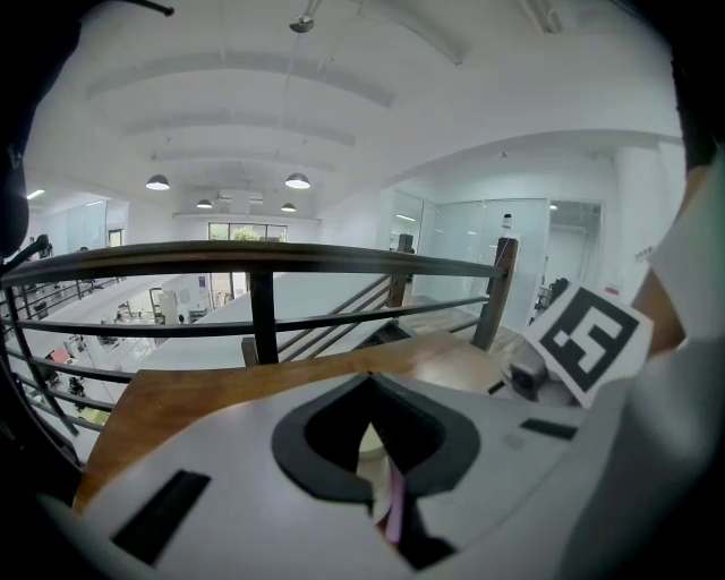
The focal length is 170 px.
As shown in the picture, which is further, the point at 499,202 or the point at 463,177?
the point at 463,177

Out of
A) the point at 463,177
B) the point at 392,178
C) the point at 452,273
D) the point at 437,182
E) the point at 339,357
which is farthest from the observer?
the point at 437,182

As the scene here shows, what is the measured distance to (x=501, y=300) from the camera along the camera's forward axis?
1219mm

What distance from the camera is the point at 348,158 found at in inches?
140.54

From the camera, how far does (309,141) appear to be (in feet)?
9.74

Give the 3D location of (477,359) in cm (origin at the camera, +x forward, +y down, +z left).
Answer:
(46.4, 22.5, -36.1)

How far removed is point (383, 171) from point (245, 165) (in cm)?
380.1

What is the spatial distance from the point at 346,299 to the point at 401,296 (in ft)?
2.83

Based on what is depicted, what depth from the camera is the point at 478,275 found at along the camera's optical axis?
93.8cm

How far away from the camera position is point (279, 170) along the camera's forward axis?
12.674 feet

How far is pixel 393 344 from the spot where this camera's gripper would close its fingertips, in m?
0.45

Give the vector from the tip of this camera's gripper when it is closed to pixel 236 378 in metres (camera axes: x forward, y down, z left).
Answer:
(0.189, 0.145, 0.290)

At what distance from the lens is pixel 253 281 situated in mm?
390

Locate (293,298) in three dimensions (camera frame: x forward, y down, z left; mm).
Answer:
(1805, 103, 777)

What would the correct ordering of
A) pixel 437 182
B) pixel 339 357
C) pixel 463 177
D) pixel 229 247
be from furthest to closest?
pixel 437 182 → pixel 463 177 → pixel 339 357 → pixel 229 247

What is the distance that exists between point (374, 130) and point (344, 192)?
1590 millimetres

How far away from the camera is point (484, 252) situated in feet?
9.76

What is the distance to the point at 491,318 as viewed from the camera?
4.046ft

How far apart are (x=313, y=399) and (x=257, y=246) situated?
0.41m

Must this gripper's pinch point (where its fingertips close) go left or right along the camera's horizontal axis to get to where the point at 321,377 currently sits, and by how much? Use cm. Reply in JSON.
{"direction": "left", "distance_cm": 10.7}

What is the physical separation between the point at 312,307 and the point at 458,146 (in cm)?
245.0

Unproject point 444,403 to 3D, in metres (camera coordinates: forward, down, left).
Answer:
(0.063, 0.050, -0.035)

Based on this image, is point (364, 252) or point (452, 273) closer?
point (364, 252)

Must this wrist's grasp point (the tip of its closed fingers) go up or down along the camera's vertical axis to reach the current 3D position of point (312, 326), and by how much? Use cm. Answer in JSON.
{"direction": "down", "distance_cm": 6.5}

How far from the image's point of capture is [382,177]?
8.470 feet

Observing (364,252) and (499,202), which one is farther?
(499,202)

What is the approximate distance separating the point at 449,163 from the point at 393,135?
122.7cm
